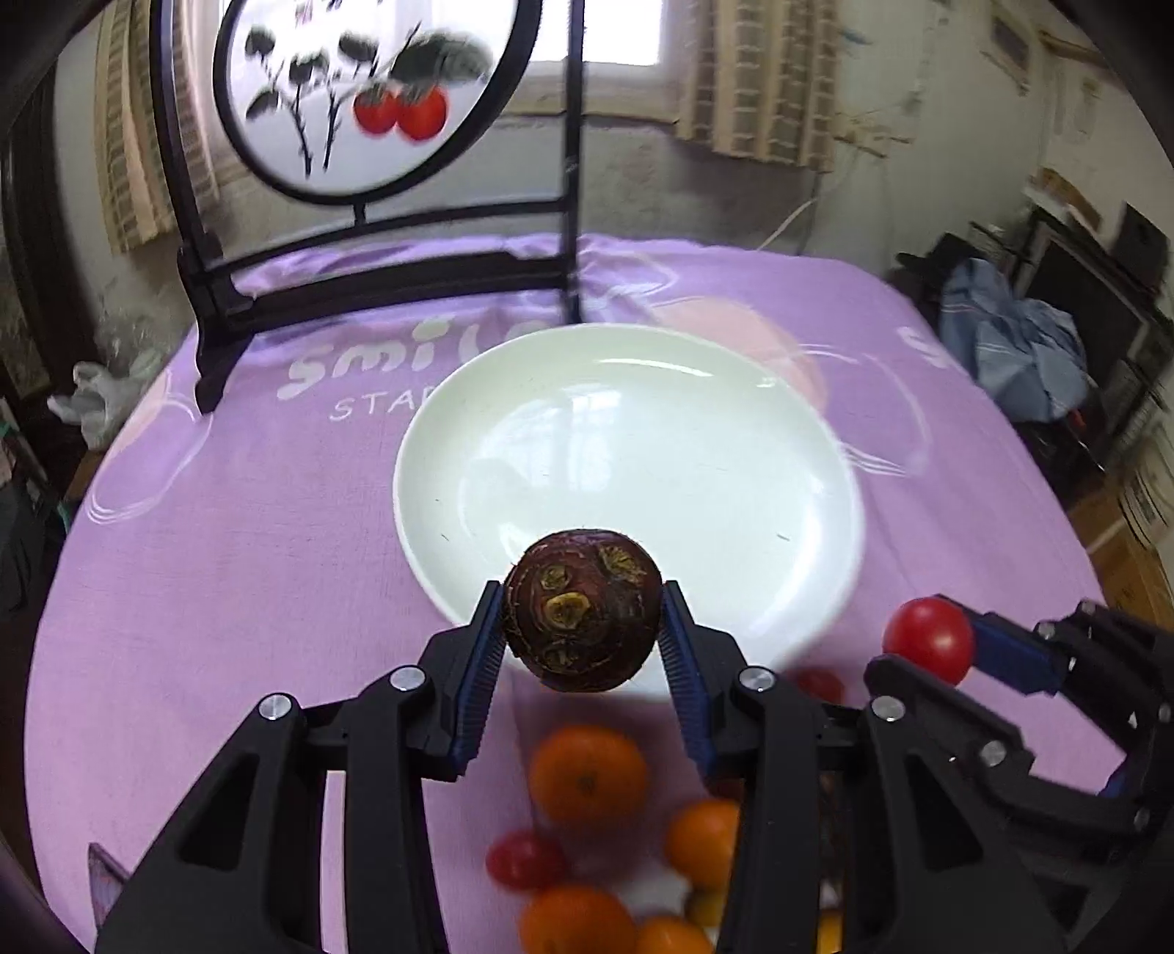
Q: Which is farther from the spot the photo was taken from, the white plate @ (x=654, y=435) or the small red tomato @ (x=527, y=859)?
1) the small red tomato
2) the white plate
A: 2)
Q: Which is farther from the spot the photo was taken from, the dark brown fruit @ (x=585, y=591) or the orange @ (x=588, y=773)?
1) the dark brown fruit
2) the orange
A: 2)
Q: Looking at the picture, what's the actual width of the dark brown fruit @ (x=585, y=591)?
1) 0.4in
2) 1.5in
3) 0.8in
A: 2)
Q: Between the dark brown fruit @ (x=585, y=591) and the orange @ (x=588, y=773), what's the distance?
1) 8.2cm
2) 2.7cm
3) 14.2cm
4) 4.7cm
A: 1)
